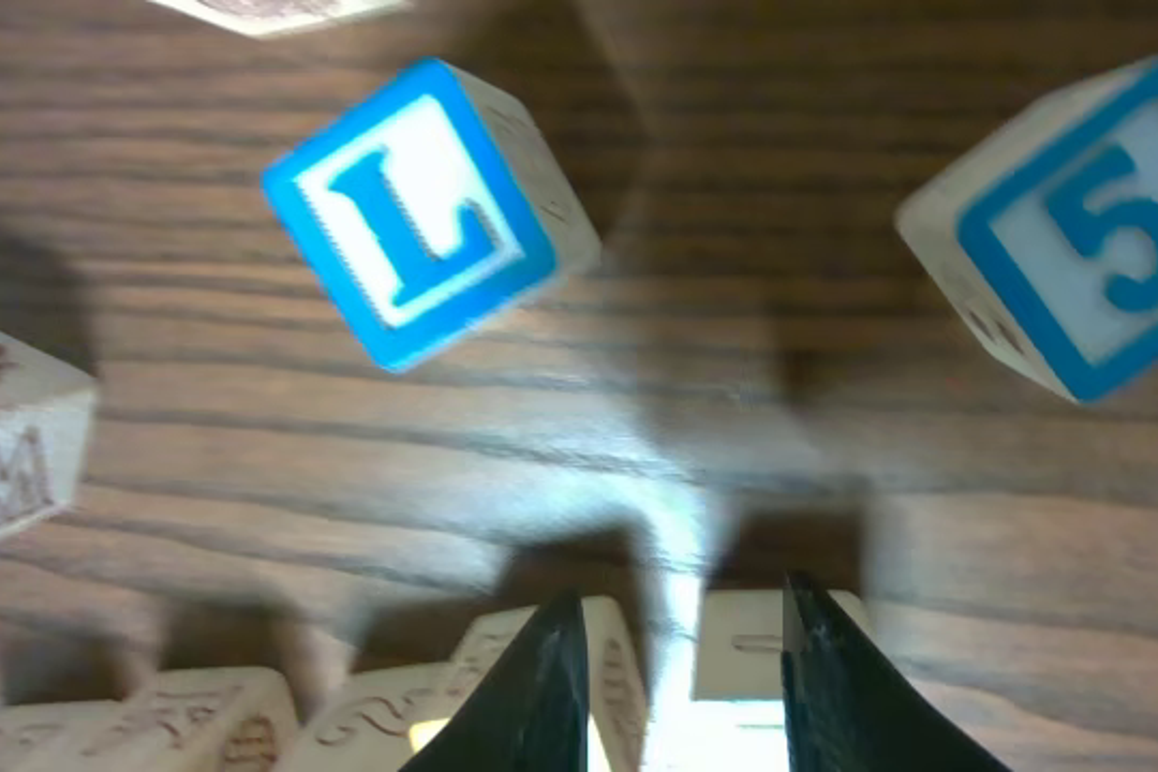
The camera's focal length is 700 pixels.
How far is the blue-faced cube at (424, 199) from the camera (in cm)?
8.5
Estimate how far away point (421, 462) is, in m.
0.130
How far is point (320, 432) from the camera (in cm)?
13.0
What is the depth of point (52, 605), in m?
0.146
